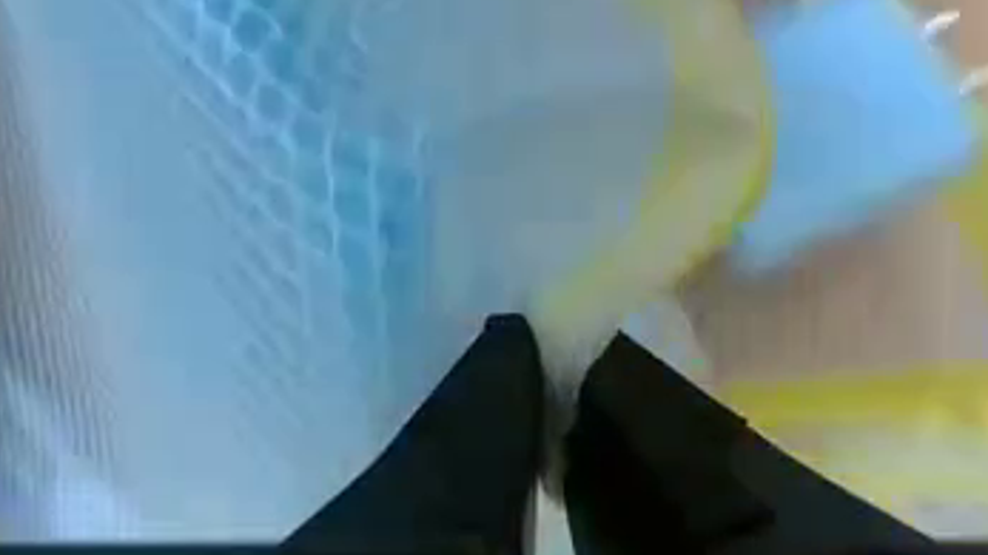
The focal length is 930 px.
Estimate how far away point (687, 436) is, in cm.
7.3
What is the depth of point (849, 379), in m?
0.193
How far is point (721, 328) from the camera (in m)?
0.196
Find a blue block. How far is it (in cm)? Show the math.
Position in the image: (844, 129)
Endpoints: (781, 8), (876, 211)
Span in the image = √((876 − 781)² + (211 − 8)²) = 224 px
True span ≈ 4.6 cm
Distance = focal length × true span / span in the image = 930 × 4.6 / 224 = 19.1 cm
